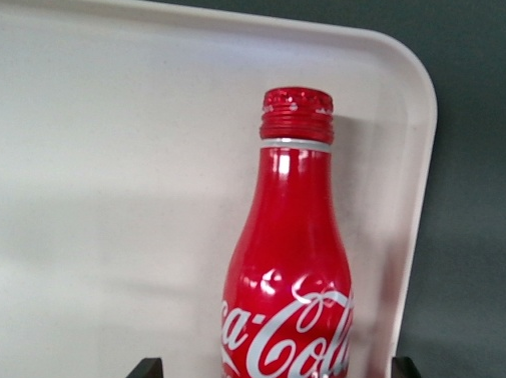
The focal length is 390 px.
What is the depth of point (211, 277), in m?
0.19
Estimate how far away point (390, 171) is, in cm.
18.4
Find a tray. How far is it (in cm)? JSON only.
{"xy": [115, 106], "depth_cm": 18.4}
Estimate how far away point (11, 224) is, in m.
0.19
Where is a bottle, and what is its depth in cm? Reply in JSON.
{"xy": [287, 309], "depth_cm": 14.0}
